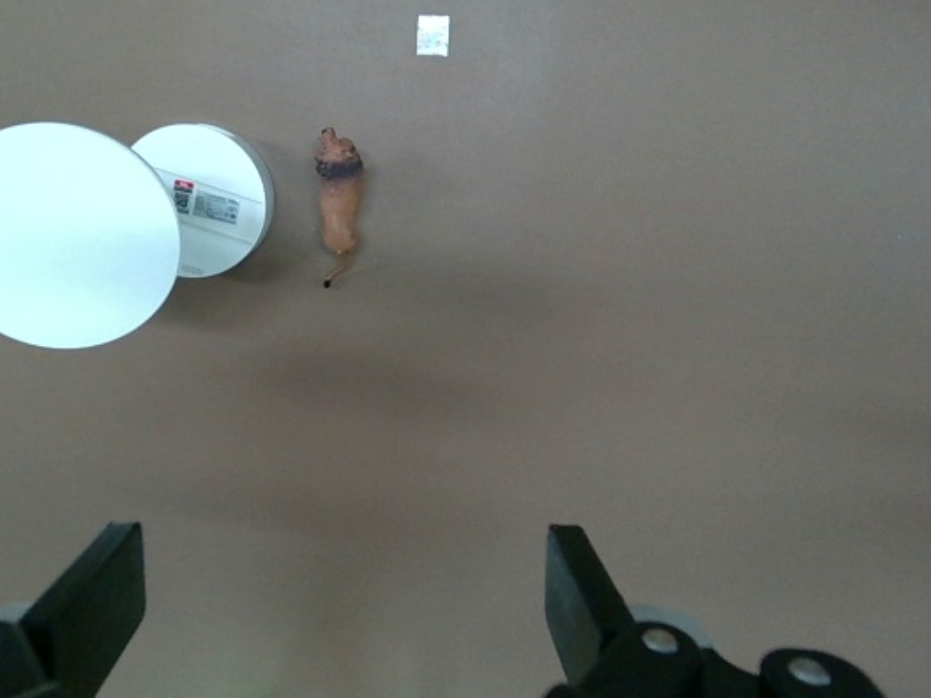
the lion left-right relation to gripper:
Left
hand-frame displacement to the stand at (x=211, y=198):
12.8 centimeters to the left, 9.4 centimeters up, 37.2 centimeters forward
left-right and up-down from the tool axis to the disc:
15.8 centimeters to the left, 7.1 centimeters up
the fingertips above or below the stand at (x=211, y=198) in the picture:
Below
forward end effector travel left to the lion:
34.3 centimeters
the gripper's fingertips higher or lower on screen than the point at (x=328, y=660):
Higher
